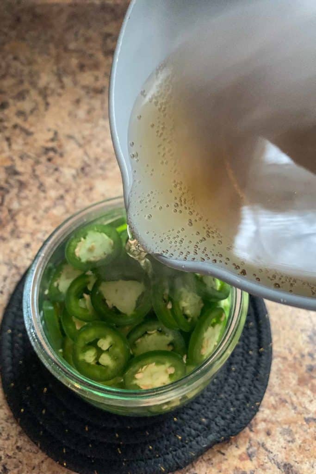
The glass jar is how far from the camera, in metres? Round it. Number only.

0.33

How far away does the green pepper slice at (101, 353) sit from the point where this was shot, in metres? Round it. Number only.

0.34

The surface at (114, 251) is how far from the camera, in metres? Round it. Number only.

0.36

Work out how far the surface at (239, 5) is from the camera's viewpoint. In metres, please. Round it. Number only.

0.31

what depth is the surface at (144, 164) at
In metres, please. Round it. Number only.

0.30

Estimate how far from the lens the surface at (172, 150) is. In metres, please. Round it. Number only.

0.31

